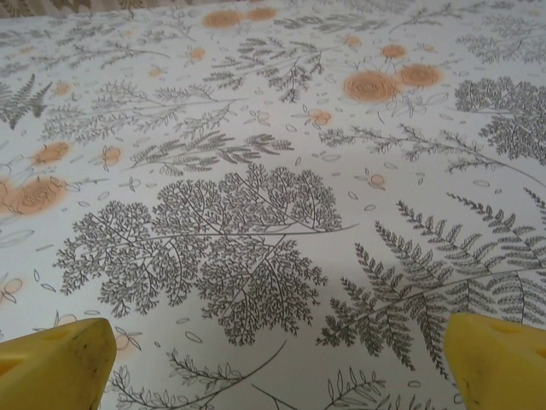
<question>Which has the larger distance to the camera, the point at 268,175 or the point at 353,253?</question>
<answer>the point at 268,175</answer>
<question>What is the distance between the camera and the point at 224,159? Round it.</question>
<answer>0.22 m</answer>
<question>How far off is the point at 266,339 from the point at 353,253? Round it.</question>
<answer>0.06 m</answer>
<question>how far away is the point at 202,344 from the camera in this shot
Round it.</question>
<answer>0.15 m</answer>
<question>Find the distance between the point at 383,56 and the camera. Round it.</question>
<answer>0.28 m</answer>
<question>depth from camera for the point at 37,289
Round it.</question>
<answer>0.17 m</answer>
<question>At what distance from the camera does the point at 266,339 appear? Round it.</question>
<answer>0.15 m</answer>
